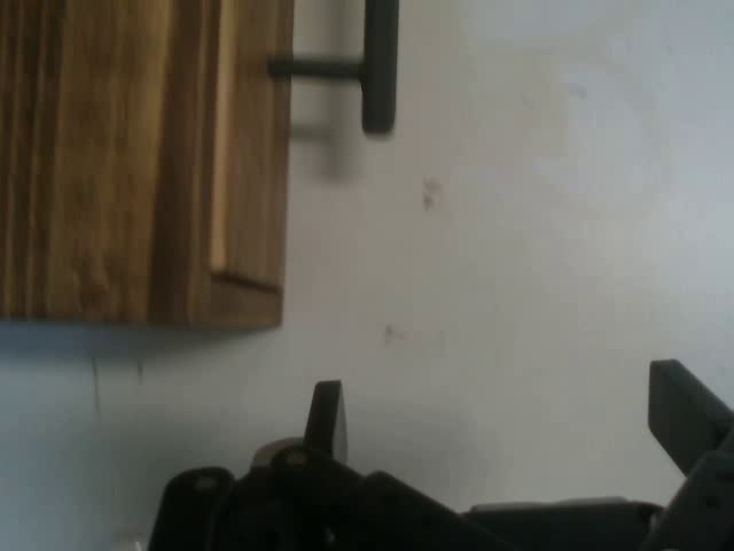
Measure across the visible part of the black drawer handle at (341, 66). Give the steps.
True size: about 5.4 cm
Edges: (267, 64), (396, 68)
Apparent size = sqrt((396 - 267)^2 + (68 - 64)^2) = 129 px
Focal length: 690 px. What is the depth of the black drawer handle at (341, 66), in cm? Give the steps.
Distance from the camera = focal length * true size / apparent size = 690 * 5.4 / 129 = 28.9 cm
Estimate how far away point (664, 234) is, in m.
0.345
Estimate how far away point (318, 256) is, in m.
0.355
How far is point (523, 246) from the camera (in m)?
0.349
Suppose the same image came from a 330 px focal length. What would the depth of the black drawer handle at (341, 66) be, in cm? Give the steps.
Distance from the camera = focal length * true size / apparent size = 330 * 5.4 / 129 = 13.8 cm
